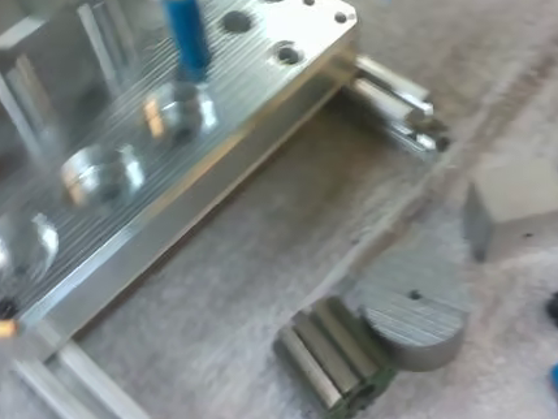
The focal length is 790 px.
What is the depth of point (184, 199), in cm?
36.3
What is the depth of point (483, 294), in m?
0.375
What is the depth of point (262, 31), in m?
0.407
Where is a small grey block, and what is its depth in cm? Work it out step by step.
Position in the image: (519, 201)
Endpoints: (496, 167), (530, 242)
Span in the image = √((530 − 496)² + (242 − 167)²) = 82 px
Actual span ≈ 3.9 cm
Depth = focal length × actual span / span in the image = 790 × 3.9 / 82 = 37.6 cm
